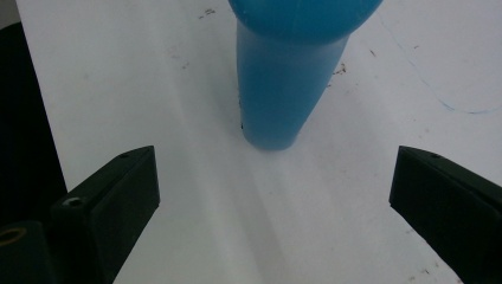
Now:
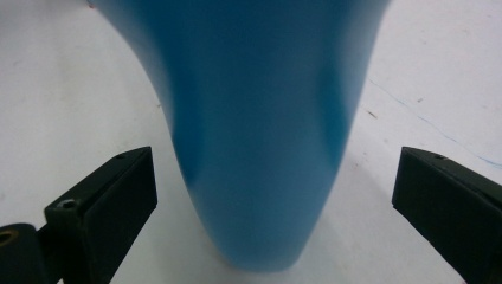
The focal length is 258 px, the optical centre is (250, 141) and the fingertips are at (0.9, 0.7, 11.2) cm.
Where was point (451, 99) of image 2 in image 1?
[442, 50]
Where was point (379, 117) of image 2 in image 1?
[377, 56]
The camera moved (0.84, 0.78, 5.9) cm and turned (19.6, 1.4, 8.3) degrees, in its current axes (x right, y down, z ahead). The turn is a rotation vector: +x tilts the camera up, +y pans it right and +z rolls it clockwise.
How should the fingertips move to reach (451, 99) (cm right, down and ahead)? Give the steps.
Match in image 1: (442, 50)
Lens distortion: small
With the camera's turn undone = (442, 50) rotated by (-19.6, -1.4, -8.3) degrees = (411, 119)
Disparity in x = 411 - 451 = -40 px
Pixels from centre = 411 - 250 = 161 px
Depth = (focal length * move right - pixels from centre * move ahead) / disparity = (258 * 0.84 - 161 * 5.9) / (-40) = (216.72 - 949.9) / (-40) = -733.18 / (-40) = 18.3 cm
Right of the camera = (x - centre x) * depth / focal length = (451 - 250) * 18.3 / 258 = 14.3 cm
Down from the camera = (y - centre y) * depth / focal length = (99 - 141) * 18.3 / 258 = -3.0 cm
Offset = (right, down, depth) - fingertips = (14.3, -3.0, 18.3) - (0.9, 0.7, 11.2) = (13.4, -3.7, 7.1) cm
Between the fingers? no
